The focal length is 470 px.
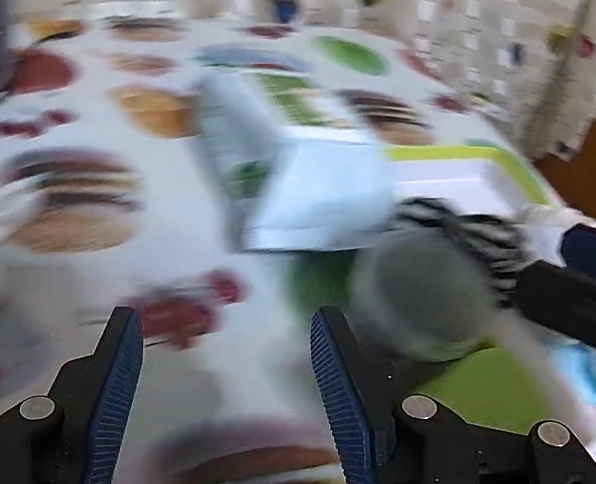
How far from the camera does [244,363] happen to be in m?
0.22

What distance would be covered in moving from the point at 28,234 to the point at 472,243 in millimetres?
247

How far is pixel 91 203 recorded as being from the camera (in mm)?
265

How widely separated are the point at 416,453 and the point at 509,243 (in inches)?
7.96

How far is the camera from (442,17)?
67.4 cm

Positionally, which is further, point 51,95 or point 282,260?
point 51,95

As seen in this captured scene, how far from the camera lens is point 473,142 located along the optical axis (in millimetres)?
456

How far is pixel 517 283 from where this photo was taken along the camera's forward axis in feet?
0.44

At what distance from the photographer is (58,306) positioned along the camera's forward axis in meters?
0.21

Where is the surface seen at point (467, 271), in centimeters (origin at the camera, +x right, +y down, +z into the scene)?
(8.6, 1.6, 22.4)

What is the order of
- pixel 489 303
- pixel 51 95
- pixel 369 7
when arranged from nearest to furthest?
pixel 489 303 < pixel 51 95 < pixel 369 7

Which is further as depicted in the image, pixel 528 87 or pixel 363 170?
pixel 528 87

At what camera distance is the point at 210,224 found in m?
0.28

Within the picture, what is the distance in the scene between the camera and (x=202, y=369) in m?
0.21

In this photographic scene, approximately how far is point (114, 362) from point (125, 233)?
178 millimetres

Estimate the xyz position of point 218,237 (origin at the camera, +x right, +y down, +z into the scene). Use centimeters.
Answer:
(-4.7, -0.3, 27.7)

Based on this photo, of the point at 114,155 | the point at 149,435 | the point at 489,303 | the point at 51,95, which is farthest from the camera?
the point at 51,95

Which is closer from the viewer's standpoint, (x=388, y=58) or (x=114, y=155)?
(x=114, y=155)

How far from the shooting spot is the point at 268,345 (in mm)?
235

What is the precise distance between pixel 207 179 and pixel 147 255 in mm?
80

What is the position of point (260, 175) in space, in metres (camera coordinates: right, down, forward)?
(-0.021, -0.037, 0.256)

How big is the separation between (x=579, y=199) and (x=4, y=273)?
1142mm

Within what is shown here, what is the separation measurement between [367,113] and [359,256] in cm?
19.8
